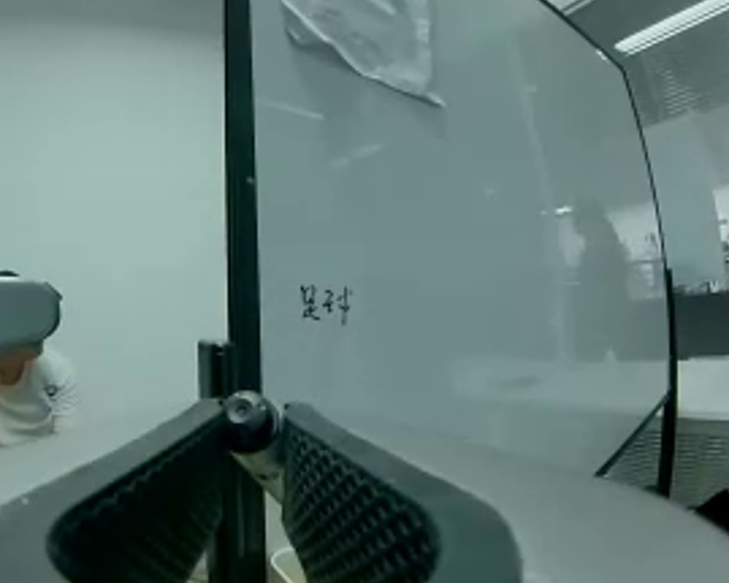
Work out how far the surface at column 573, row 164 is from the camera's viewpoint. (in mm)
615 millimeters
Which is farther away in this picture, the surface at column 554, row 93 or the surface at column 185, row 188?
the surface at column 185, row 188
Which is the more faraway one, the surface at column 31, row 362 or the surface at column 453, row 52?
the surface at column 31, row 362
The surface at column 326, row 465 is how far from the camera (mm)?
94 millimeters
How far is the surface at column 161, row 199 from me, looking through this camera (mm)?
1940 millimeters
